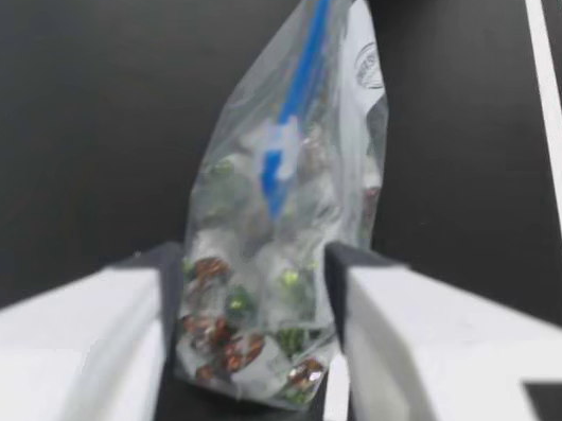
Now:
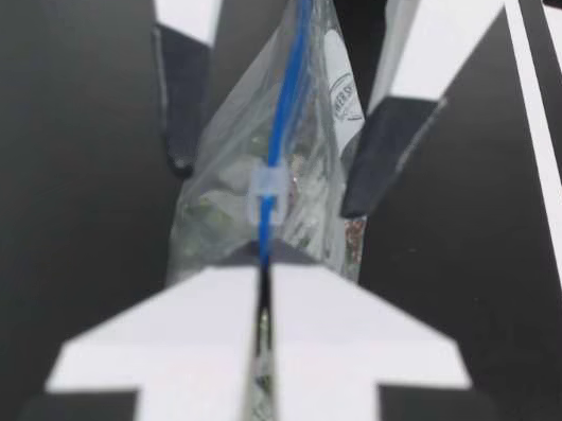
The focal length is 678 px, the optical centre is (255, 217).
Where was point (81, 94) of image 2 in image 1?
[105, 56]
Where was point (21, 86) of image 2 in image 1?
[47, 45]
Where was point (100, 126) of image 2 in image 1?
[123, 88]
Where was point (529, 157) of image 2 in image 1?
[540, 139]
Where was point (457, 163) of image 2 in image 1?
[470, 141]
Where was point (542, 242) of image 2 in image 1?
[549, 220]
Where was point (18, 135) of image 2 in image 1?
[43, 92]
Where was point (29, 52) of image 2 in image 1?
[54, 12]
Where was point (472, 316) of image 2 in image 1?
[478, 287]
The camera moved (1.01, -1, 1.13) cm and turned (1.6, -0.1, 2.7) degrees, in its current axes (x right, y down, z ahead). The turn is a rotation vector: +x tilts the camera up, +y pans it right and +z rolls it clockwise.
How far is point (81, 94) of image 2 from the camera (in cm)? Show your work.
In image 1: (105, 56)
Lens distortion: small
Corrected for the turn = (105, 56) rotated by (-1.6, 0.1, -2.7) degrees = (100, 83)
Disparity in x = 100 − 81 = 19 px
Pixels from centre = 100 − 255 = -155 px
Depth = (focal length × move right − pixels from centre × move ahead) ÷ disparity = (678 × 1.01 − (-155) × 1.13) ÷ 19 = (684.78 − (-175.15)) ÷ 19 = 859.93 ÷ 19 = 45.3 cm
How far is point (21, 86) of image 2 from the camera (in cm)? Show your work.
In image 1: (47, 45)
Lens distortion: small
Corrected for the turn = (47, 45) rotated by (-1.6, 0.1, -2.7) degrees = (42, 75)
Disparity in x = 42 − 21 = 21 px
Pixels from centre = 42 − 255 = -213 px
Depth = (focal length × move right − pixels from centre × move ahead) ÷ disparity = (678 × 1.01 − (-213) × 1.13) ÷ 21 = (684.78 − (-240.69)) ÷ 21 = 925.47 ÷ 21 = 44.1 cm
